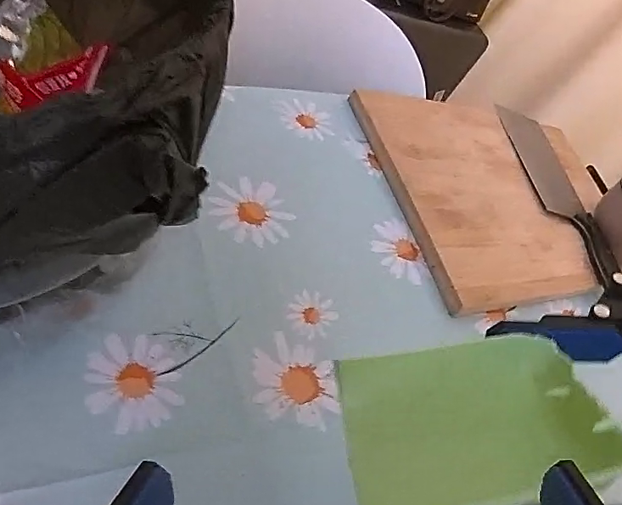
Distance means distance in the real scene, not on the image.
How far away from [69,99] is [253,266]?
0.237 m

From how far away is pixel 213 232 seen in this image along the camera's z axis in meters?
0.367

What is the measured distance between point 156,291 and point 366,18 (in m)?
0.397

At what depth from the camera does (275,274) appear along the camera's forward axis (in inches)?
14.48

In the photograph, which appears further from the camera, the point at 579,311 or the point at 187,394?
the point at 579,311

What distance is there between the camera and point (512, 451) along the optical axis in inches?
5.44

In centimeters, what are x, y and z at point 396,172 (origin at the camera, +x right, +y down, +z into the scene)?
(7.6, -7.2, 46.2)

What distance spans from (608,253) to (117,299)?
0.490m

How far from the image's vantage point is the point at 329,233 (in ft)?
1.340

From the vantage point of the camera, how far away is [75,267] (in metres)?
0.206

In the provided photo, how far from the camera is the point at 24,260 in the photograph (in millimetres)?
173

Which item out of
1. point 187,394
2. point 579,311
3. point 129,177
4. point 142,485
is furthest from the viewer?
point 579,311

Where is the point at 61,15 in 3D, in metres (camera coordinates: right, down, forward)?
(-0.169, -0.164, 0.299)

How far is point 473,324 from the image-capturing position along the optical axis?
41.6cm

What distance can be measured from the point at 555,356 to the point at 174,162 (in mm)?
152

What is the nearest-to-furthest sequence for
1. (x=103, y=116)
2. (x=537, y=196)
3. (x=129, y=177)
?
(x=103, y=116), (x=129, y=177), (x=537, y=196)

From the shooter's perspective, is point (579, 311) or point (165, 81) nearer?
point (165, 81)

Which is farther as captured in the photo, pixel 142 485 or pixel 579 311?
pixel 579 311

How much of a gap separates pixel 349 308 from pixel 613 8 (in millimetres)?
925

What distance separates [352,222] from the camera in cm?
42.6

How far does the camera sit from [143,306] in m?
0.314

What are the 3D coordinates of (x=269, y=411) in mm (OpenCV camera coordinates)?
(-26, 96, 308)

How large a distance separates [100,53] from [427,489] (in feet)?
1.056
